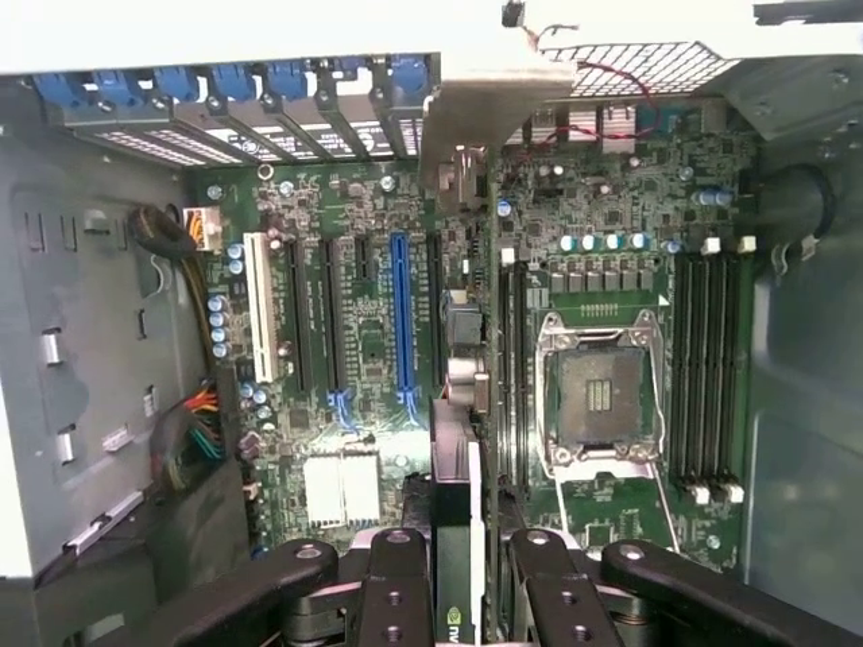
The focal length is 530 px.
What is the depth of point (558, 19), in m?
0.15
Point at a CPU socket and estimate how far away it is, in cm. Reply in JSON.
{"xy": [598, 376], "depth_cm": 31.6}
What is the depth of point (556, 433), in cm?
32.1
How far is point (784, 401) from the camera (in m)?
0.29
